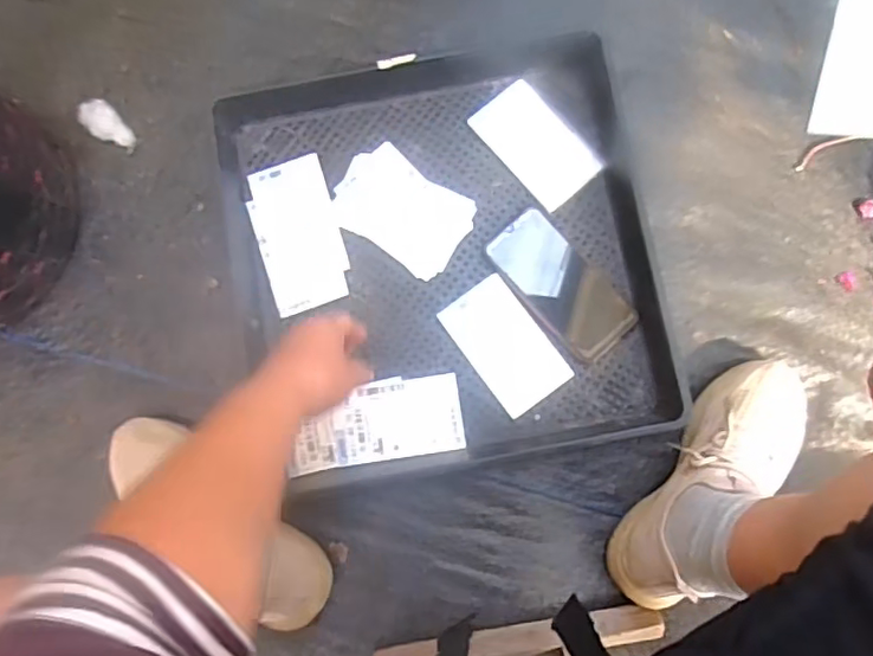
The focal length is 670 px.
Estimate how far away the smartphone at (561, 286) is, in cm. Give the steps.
Opposite edges: (505, 226), (615, 343)
Physical span across the view ≈ 16.7 cm
Apparent span = sqrt((615 - 505)^2 + (343 - 226)^2) = 161 px
Depth = focal length * physical span / apparent span = 670 * 16.7 / 161 = 69.5 cm
